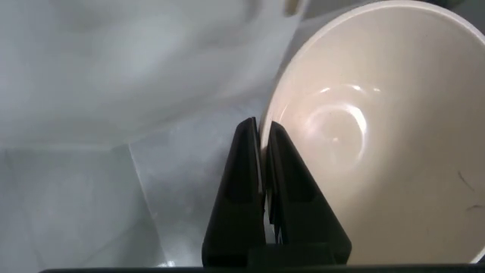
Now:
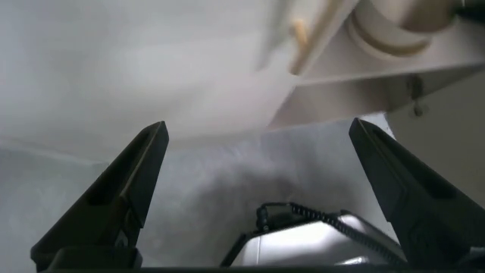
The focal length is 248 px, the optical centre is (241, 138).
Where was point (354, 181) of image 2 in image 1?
hidden
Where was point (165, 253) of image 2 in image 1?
[198, 217]
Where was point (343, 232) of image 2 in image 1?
hidden
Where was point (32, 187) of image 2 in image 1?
[60, 178]
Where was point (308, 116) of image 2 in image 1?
hidden
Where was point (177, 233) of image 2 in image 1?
[206, 197]
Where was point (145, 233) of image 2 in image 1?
[176, 202]
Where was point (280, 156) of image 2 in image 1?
hidden
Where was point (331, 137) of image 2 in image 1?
hidden
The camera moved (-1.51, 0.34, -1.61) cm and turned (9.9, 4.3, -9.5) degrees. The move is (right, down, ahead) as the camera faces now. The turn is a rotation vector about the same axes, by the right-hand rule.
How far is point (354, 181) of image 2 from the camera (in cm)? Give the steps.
Same point in image 1: hidden, so can't triangulate
Estimated depth ≈ 79.4 cm
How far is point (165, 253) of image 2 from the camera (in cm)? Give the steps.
Same point in image 1: (198, 217)
Lens distortion: small
Without the rotation = (198, 217) rotated by (-9.9, -4.3, 9.5) degrees = (157, 258)
Parallax in x = 157 − 165 = -8 px, too small to triangulate
Estimated depth ≈ 70.8 cm
